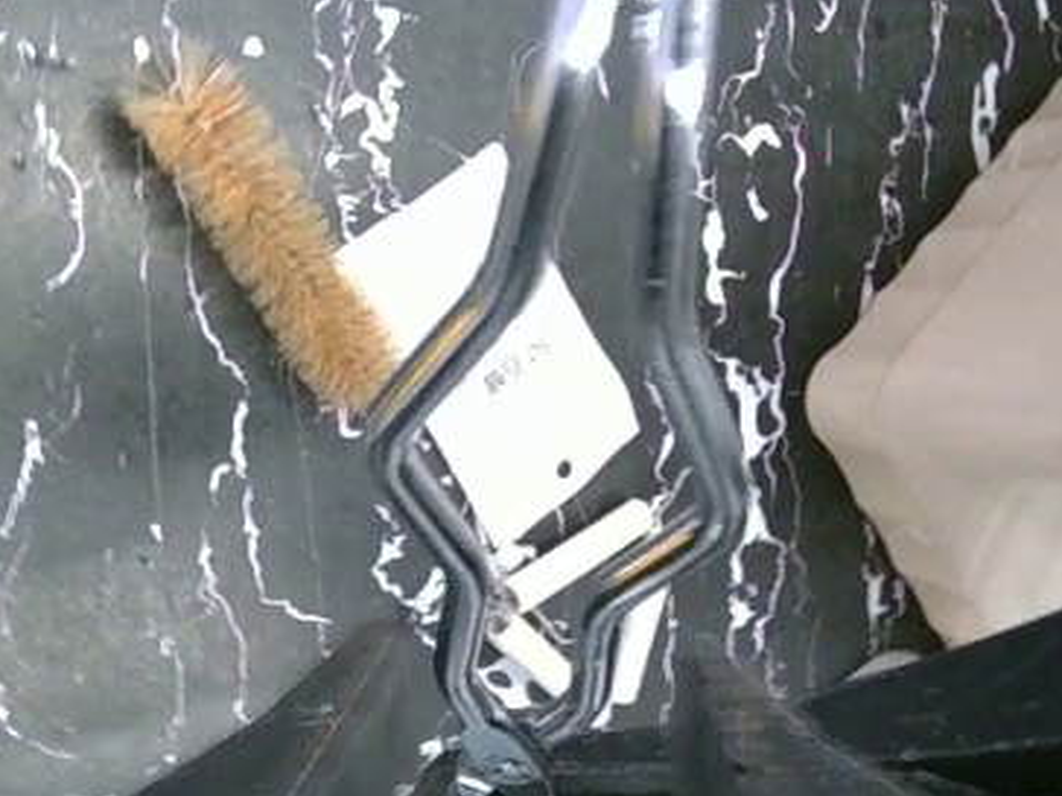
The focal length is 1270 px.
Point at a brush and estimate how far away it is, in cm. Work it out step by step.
Position in the image: (194, 115)
Edge pixels: (222, 261), (312, 201)
Size in pixels = √((312 - 222)² + (261 - 201)²) = 108 px
Actual size ≈ 2.5 cm
Distance from the camera = focal length × actual size / size in pixels = 1270 × 2.5 / 108 = 29.4 cm
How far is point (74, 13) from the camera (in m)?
0.28
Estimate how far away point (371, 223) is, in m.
0.33
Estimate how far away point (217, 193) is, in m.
0.28
